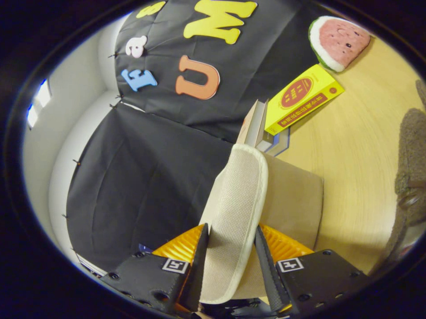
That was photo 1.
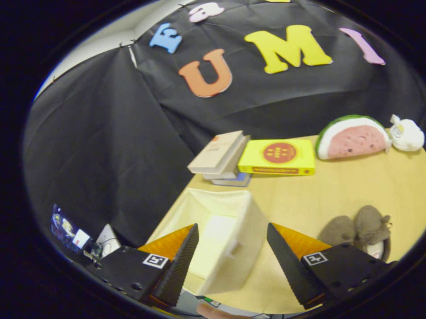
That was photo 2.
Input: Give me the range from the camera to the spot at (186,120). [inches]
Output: 40.3 in
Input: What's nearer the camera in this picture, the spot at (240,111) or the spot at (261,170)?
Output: The spot at (261,170)
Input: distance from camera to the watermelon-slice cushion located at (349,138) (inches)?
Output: 11.4 in
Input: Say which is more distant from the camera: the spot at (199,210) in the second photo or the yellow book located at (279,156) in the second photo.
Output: The yellow book located at (279,156) in the second photo
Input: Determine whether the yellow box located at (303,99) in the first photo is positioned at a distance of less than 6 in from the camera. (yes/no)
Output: No
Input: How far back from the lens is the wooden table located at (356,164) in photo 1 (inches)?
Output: 5.3 in
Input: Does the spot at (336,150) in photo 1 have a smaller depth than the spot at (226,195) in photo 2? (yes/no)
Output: Yes
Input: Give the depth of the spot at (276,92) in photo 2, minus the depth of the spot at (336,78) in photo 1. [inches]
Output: 16.0 in
